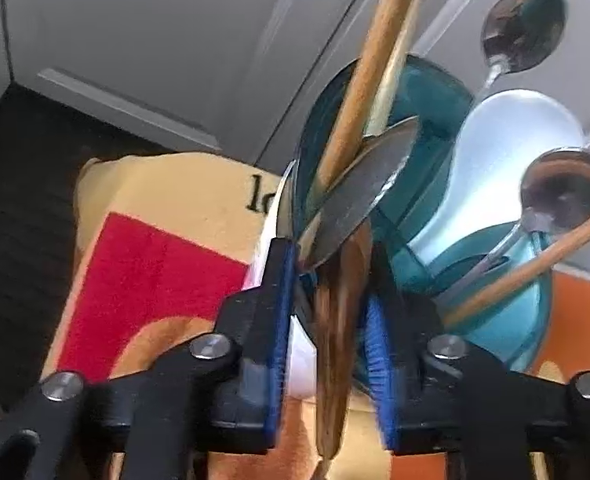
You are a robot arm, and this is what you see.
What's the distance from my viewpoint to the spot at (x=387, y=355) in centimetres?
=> 8.7 cm.
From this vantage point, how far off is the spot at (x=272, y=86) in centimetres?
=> 60.0 cm.
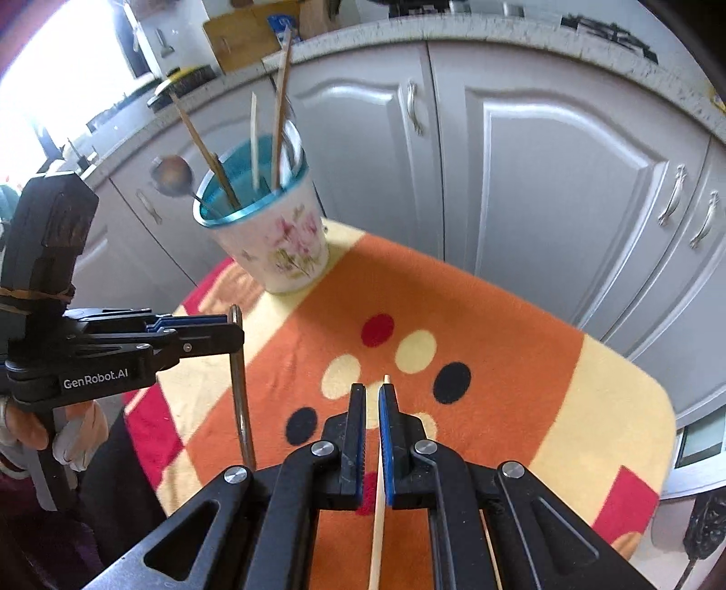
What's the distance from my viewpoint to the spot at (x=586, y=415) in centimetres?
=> 16.3 cm.
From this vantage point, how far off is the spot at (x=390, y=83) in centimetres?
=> 36.5 cm.
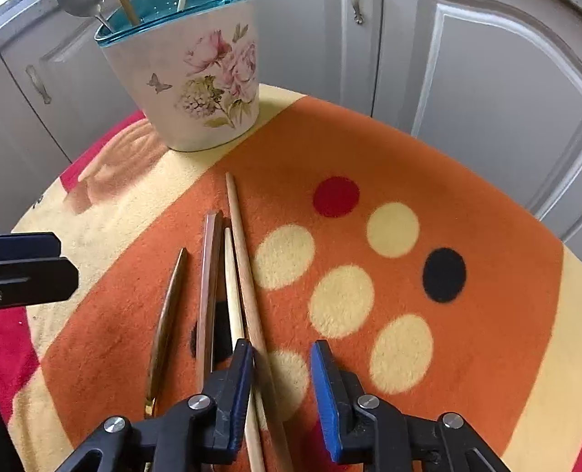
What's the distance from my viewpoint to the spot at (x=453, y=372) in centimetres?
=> 11.1 cm.
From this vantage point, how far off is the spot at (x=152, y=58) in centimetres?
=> 13.1 cm.
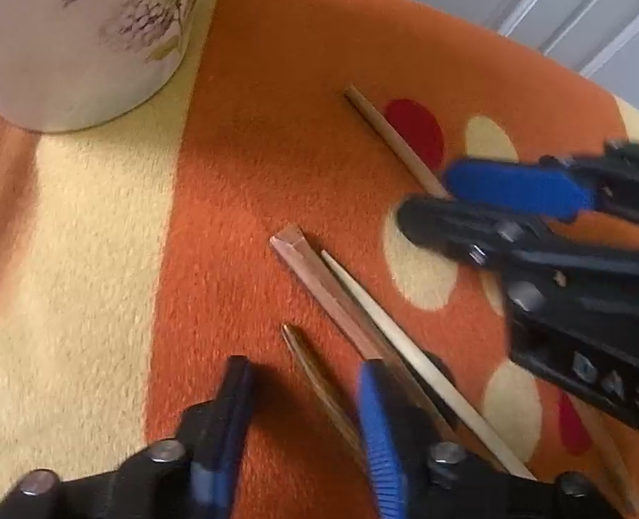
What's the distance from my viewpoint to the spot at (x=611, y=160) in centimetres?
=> 12.9 cm.
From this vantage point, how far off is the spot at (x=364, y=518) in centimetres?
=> 11.9 cm.
